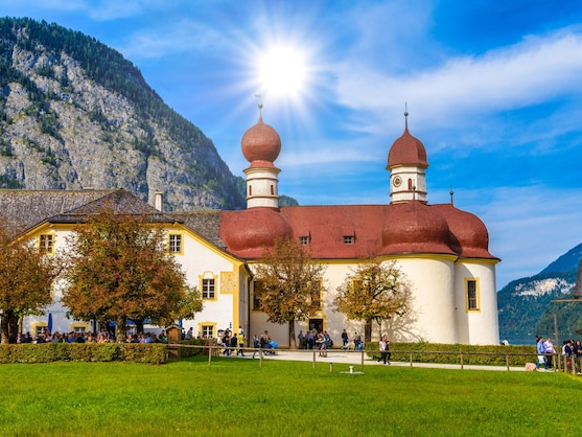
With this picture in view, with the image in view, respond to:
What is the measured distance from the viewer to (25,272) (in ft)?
122

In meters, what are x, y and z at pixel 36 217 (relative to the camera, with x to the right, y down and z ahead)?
(-18.18, -0.04, 57.98)

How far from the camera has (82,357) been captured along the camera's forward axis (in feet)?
111

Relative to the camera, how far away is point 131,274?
37.3m

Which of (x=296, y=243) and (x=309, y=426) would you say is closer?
(x=309, y=426)

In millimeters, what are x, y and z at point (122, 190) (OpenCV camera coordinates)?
(-11179, -1840, 54105)

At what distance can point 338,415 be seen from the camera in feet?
61.5

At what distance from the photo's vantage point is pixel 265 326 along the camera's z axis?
59325 millimetres

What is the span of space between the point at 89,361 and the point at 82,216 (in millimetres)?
18635

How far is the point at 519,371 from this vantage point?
3583 cm

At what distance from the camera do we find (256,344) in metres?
50.8

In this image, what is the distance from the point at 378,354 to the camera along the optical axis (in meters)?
43.2

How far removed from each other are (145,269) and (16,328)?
29.5ft

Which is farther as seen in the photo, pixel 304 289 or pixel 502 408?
pixel 304 289

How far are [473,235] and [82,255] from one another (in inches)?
1258

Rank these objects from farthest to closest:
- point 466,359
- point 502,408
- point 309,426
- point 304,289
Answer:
point 304,289, point 466,359, point 502,408, point 309,426

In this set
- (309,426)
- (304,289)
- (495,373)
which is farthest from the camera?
(304,289)

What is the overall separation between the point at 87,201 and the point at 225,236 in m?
10.6

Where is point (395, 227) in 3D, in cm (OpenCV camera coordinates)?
(744, 63, 5823)

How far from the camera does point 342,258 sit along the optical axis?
61245 millimetres

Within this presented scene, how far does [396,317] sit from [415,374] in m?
25.1

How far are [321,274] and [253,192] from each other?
378 inches

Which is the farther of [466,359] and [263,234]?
[263,234]
